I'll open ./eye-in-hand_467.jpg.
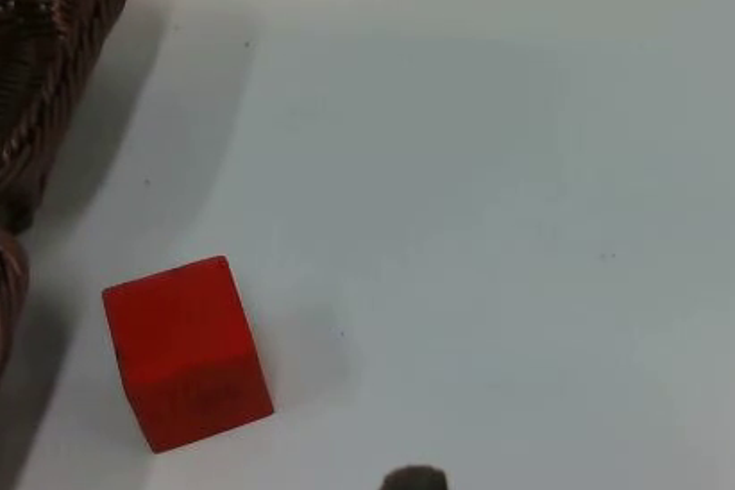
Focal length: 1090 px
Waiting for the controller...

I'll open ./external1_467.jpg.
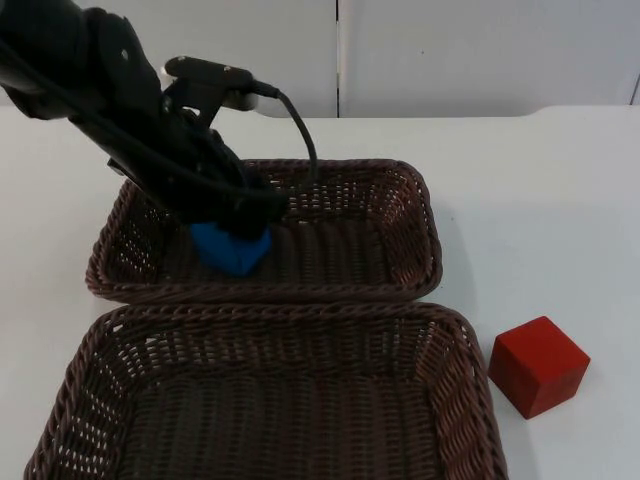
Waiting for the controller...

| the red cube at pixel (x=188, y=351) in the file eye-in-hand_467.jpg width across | 1.9 inches. |
